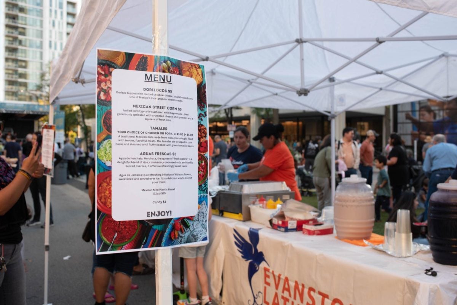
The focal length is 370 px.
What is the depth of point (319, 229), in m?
3.188
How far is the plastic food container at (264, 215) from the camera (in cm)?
360.4
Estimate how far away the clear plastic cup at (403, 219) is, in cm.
246.3
